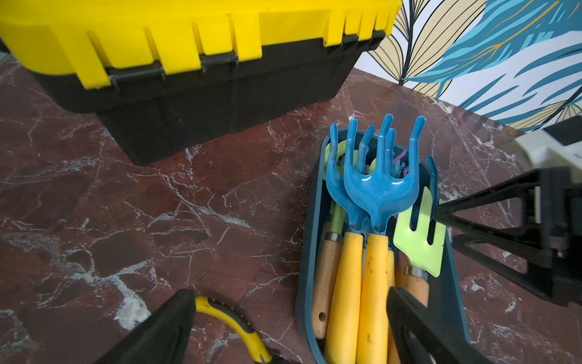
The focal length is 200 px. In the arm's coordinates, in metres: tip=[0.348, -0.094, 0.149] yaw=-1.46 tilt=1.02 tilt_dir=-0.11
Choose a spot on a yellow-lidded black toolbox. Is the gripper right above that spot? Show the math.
Yellow-lidded black toolbox: pixel (195, 63)
Where the gripper would land: (246, 301)
Error right in the image ≈ -0.069 m
Error up in the image ≈ 0.136 m
Image right, in the arm's axes = (cos(yaw), sin(yaw)) = (cos(-1.46), sin(-1.46)) = (0.111, -0.994)
Image up, in the arm's axes = (-sin(yaw), cos(yaw)) = (0.994, 0.111)
Move = error right · image right + error up · image up = -0.069 · (0.111, -0.994) + 0.136 · (0.994, 0.111) = (0.128, 0.084) m
Target = tip + move = (0.348, -0.094) + (0.128, 0.084) = (0.476, -0.010) m
Distance to move = √(0.128² + 0.084²) = 0.153 m
Lined up (within 0.02 m)? 0.153 ≥ 0.02, so no
